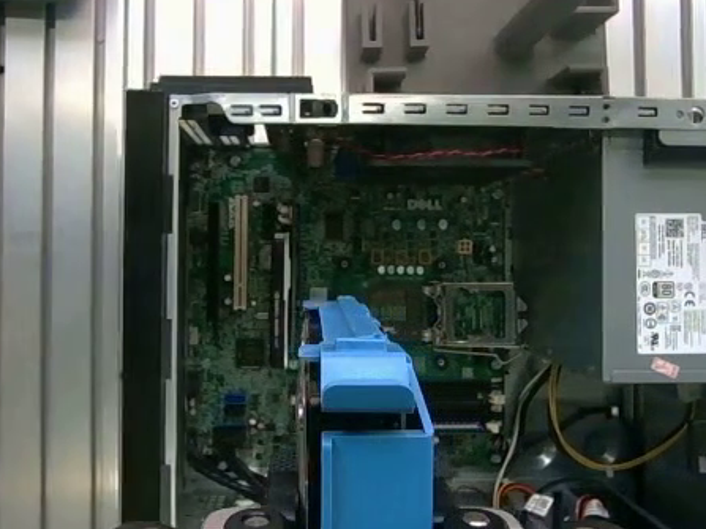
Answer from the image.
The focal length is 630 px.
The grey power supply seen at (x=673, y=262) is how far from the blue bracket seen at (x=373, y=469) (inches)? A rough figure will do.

12

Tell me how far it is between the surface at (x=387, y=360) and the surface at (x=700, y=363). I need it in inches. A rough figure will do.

12

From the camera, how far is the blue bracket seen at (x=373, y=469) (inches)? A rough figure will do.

5

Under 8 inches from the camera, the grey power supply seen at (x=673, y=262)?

No

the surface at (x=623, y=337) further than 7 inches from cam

Yes

